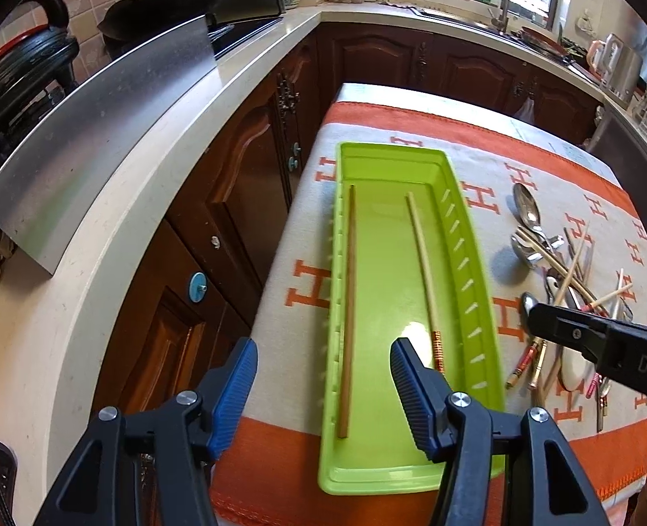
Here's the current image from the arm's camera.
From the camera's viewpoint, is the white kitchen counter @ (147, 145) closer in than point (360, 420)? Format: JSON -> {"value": false}
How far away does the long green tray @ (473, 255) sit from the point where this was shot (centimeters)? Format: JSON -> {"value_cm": 20.5}
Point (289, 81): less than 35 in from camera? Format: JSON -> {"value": true}
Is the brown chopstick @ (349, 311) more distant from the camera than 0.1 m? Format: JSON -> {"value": true}
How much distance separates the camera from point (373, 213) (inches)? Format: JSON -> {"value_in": 11.0}
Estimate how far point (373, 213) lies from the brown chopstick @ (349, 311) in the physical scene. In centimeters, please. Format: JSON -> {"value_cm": 10.8}
